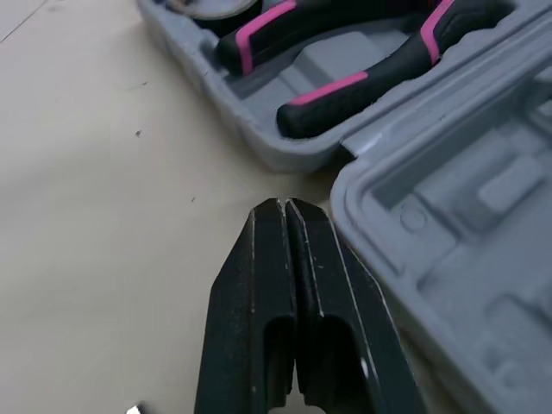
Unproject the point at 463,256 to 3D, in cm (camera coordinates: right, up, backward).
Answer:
(5.1, -1.4, -9.0)

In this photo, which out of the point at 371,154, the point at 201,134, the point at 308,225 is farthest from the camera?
the point at 201,134

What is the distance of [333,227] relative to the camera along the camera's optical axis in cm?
7.8

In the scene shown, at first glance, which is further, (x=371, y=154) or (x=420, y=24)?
(x=420, y=24)

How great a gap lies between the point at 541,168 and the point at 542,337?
57mm

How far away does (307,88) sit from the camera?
5.38 inches

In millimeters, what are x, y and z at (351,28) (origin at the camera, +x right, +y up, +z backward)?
(33, 78, -146)

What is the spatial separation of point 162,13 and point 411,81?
0.387 ft

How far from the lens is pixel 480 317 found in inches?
3.24

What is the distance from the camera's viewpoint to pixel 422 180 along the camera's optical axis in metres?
0.112

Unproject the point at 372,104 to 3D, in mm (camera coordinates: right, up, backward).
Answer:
(32, 34, -111)

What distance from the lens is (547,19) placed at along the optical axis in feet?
0.415

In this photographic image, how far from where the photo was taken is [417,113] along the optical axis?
0.107 m

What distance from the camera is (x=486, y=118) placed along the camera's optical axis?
11.7 centimetres

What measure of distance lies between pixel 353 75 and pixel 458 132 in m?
0.042

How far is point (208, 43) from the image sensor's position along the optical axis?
144 mm

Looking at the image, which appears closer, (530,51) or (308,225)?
(308,225)

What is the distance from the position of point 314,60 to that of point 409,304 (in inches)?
3.94

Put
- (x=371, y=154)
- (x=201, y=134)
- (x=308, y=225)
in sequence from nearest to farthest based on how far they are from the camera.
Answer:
(x=308, y=225) → (x=371, y=154) → (x=201, y=134)

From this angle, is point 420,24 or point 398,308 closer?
point 398,308

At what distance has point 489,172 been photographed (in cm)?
11.4

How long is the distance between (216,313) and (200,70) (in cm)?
10.7

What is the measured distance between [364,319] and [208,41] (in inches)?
5.24
